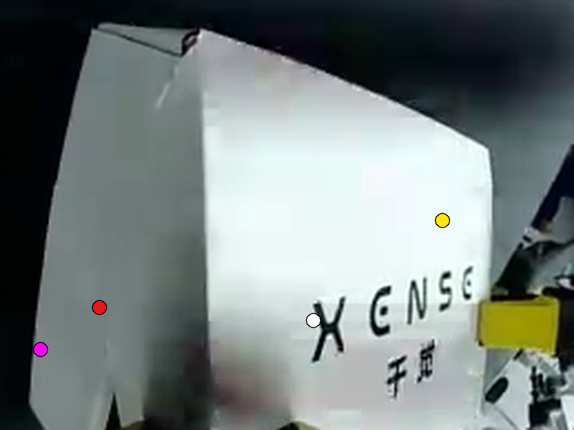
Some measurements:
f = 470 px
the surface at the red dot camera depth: 102 mm
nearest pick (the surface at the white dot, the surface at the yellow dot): the surface at the white dot
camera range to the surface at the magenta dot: 135 mm
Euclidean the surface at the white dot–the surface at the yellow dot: 84 mm
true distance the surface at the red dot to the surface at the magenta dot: 54 mm
